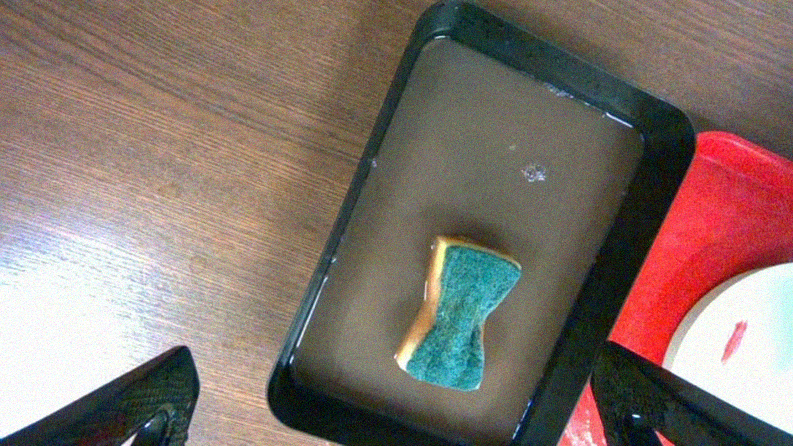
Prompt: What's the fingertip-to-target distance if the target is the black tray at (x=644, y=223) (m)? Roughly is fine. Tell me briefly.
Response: Something like 0.23 m.

